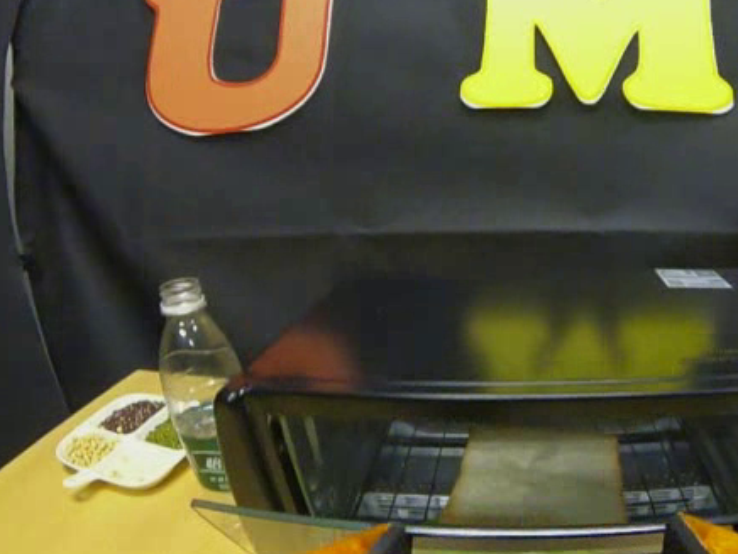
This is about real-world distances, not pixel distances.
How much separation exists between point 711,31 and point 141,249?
79.9 cm

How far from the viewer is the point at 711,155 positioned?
506 mm

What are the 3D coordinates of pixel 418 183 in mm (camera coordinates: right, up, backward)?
(54, 120, -610)

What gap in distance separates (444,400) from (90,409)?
0.531 m

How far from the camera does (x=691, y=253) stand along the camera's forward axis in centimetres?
52.6

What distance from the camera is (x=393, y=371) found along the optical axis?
0.221m

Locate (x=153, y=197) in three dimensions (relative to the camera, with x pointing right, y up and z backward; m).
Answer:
(-0.304, 0.122, -0.697)

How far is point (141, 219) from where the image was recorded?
0.708 metres

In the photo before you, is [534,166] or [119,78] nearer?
[534,166]

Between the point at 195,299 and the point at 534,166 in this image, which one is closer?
the point at 195,299

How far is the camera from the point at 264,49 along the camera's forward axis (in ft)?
2.083

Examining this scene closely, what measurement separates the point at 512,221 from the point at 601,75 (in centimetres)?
22.1

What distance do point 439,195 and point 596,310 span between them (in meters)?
0.365

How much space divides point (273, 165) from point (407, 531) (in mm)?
575

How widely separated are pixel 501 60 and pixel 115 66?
546mm

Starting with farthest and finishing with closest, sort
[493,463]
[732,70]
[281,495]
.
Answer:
[732,70] > [493,463] > [281,495]

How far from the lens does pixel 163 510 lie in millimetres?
390

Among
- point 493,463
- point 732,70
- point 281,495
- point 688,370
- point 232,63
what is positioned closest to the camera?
point 688,370

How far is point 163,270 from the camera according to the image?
71.5 centimetres

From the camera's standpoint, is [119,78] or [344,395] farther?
[119,78]

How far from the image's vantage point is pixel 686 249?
0.528 m

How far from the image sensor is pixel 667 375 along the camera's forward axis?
7.21 inches

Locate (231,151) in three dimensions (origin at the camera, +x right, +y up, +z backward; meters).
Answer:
(-0.183, 0.176, -0.660)
